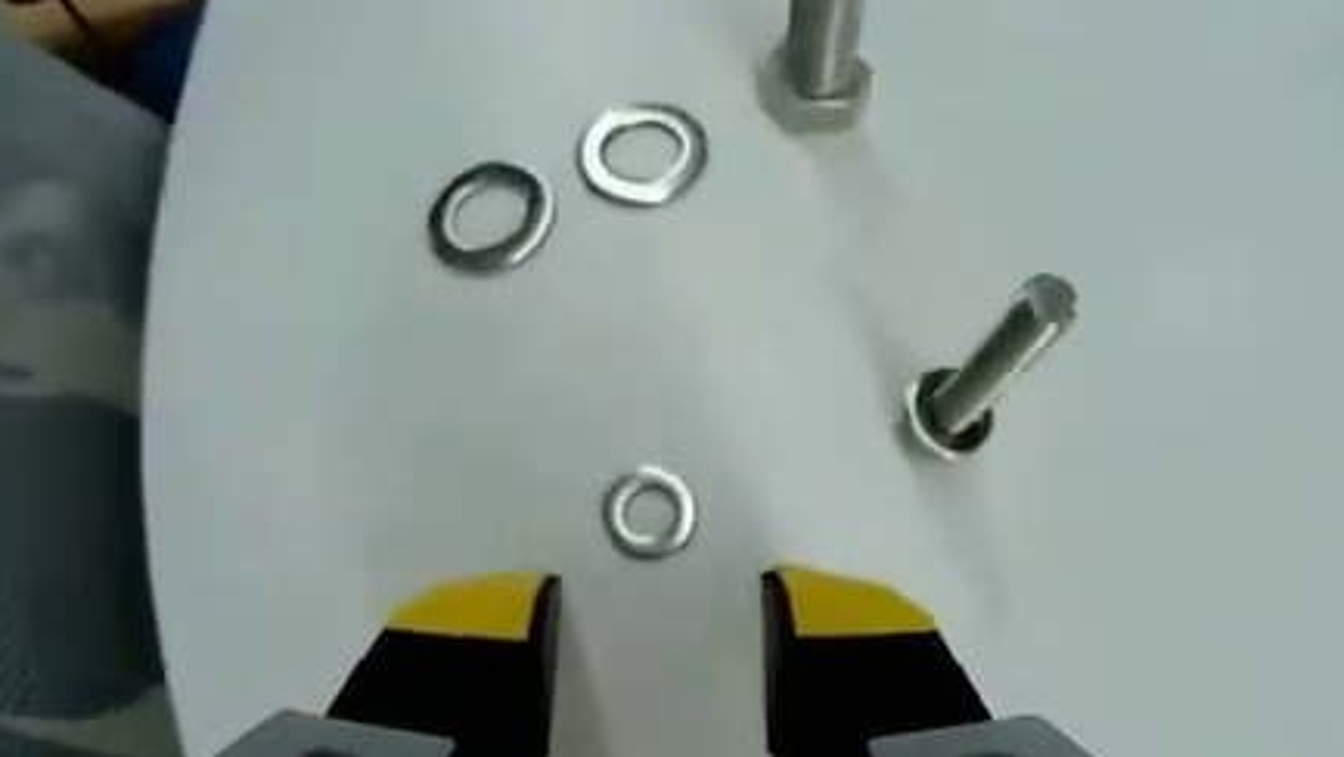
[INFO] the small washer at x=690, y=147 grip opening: 1.4 inches.
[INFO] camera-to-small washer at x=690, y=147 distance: 7.1 inches.
